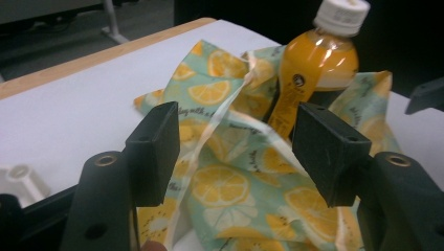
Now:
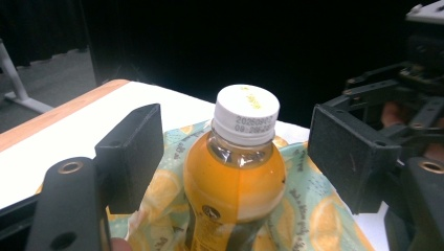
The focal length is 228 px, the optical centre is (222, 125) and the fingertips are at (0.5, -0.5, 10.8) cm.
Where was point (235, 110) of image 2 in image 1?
[337, 3]
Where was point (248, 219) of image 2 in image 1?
[324, 88]
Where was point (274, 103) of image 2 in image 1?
[366, 3]
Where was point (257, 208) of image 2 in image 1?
[332, 81]
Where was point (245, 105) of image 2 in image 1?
[344, 2]
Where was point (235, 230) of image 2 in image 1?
[310, 99]
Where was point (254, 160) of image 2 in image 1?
[339, 48]
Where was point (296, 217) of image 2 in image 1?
[351, 123]
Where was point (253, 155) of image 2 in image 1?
[339, 44]
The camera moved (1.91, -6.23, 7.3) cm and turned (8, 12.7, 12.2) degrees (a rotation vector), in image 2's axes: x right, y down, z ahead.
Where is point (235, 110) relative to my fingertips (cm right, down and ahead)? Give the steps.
Same point in image 1: (337, 3)
Lens distortion: small
Corrected for the turn = (337, 3) rotated by (-8, -12.7, -12.2) degrees = (254, 34)
Disparity in y = 34 - 110 = -76 px
Pixels from centre = 34 - 125 = -91 px
Depth = (focal length · move down - pixels from centre · move ahead) / disparity = (228 · (-6.23) - (-91) · 7.3) / (-76) = (-1420.44 - (-664.3)) / (-76) = -756.14 / (-76) = 9.9 cm
Right of the camera = (x - centre x) · depth / focal length = (235 - 222) · 9.9 / 228 = 0.6 cm
Down from the camera = (y - centre y) · depth / focal length = (110 - 125) · 9.9 / 228 = -0.7 cm
From the fingertips = (right, down, depth) - fingertips = (0.6, -0.7, 9.9) - (0.5, -0.5, 10.8) = (0.1, -0.2, -0.9) cm
Between the fingers? yes
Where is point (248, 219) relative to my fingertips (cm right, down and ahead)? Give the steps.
Same point in image 1: (324, 88)
Lens distortion: small
Corrected for the turn = (324, 88) rotated by (-8, -12.7, -12.2) degrees = (261, 108)
Disparity in y = 108 - 219 = -111 px
Pixels from centre = 108 - 125 = -17 px
Depth = (focal length · move down - pixels from centre · move ahead) / disparity = (228 · (-6.23) - (-17) · 7.3) / (-111) = (-1420.44 - (-124.1)) / (-111) = -1296.34 / (-111) = 11.7 cm
Right of the camera = (x - centre x) · depth / focal length = (248 - 222) · 11.7 / 228 = 1.3 cm
Down from the camera = (y - centre y) · depth / focal length = (219 - 125) · 11.7 / 228 = 4.8 cm
From the fingertips = (right, down, depth) - fingertips = (1.3, 4.8, 11.7) - (0.5, -0.5, 10.8) = (0.8, 5.3, 0.9) cm
Between the fingers? no
